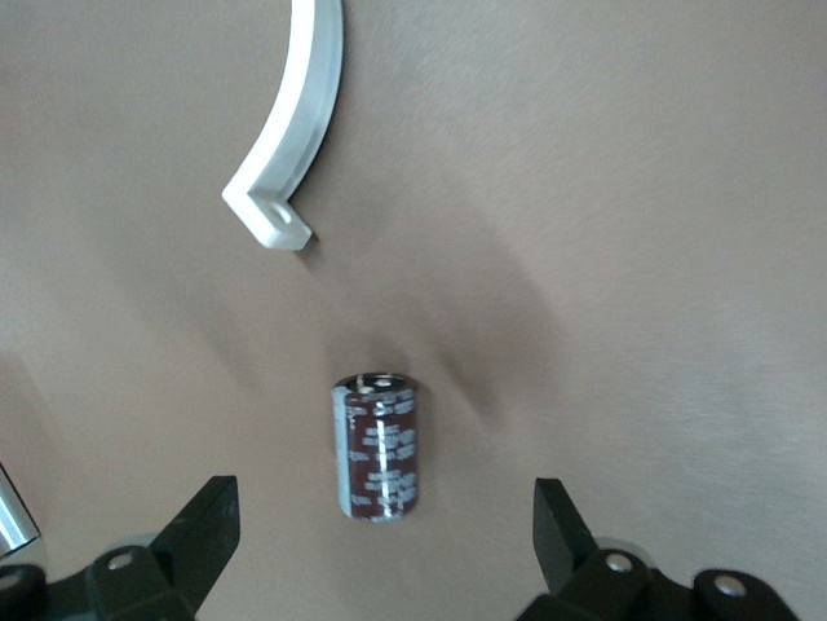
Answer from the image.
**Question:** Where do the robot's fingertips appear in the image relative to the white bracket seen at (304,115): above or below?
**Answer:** In the image, the robot's fingertips are below the white bracket seen at (304,115).

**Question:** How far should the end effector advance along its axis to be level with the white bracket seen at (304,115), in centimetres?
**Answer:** Roughly 0.9 cm.

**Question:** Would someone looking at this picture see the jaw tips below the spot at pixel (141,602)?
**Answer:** No.

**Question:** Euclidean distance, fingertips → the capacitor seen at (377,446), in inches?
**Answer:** roughly 0.7 in

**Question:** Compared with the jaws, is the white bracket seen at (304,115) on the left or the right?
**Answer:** Easy: left.

